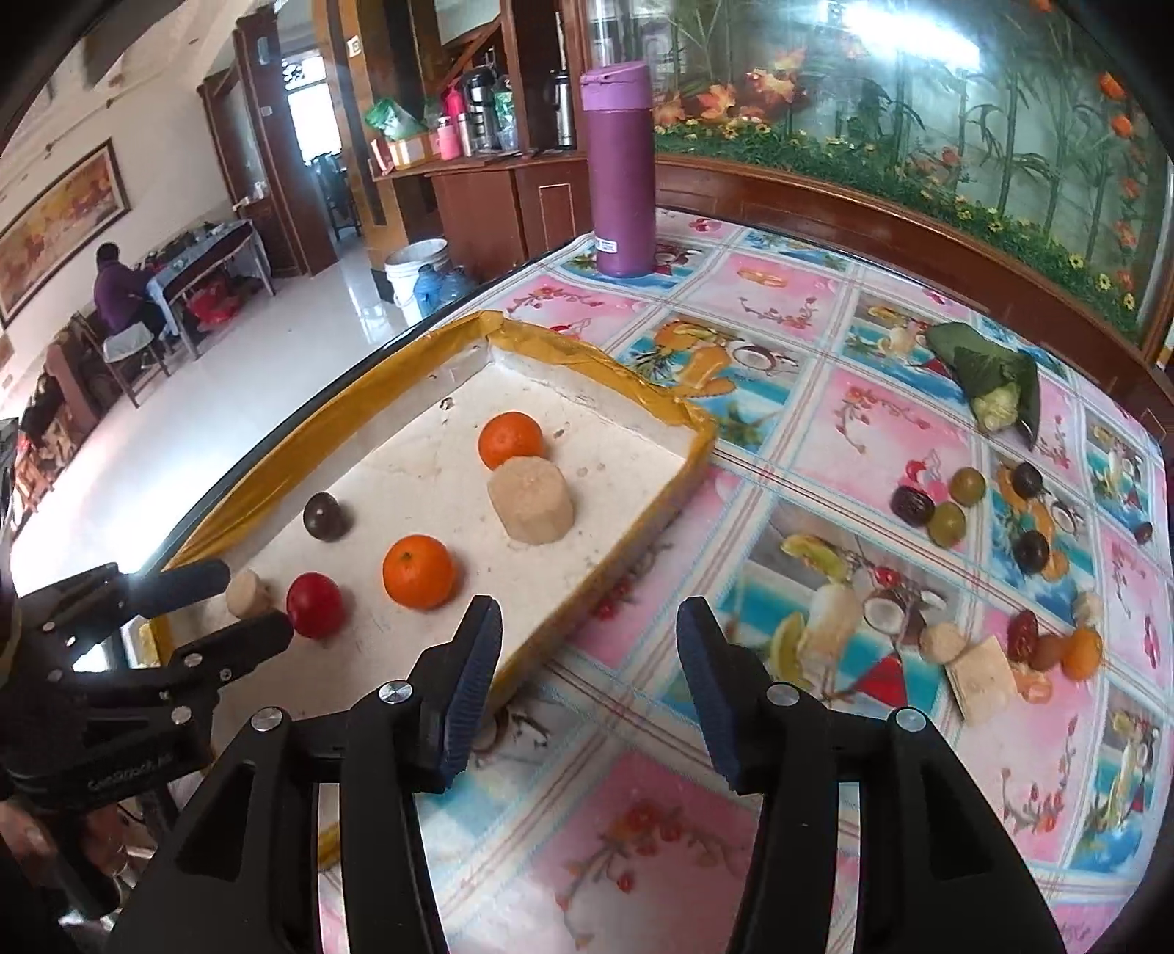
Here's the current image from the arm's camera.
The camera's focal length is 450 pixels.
- Robot gripper fingers open to 1.4 centimeters: is the pale cylindrical chunk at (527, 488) narrow enough to fit between them? Return a boolean.
- false
- For the orange at (417, 564) to reach the location of the pale cylindrical chunk at (527, 488), what distances along the camera's left/right, up/down and forward/back are needed? Report lengths in cm.
- 4.7 centimeters right, 3.4 centimeters up and 2.1 centimeters forward
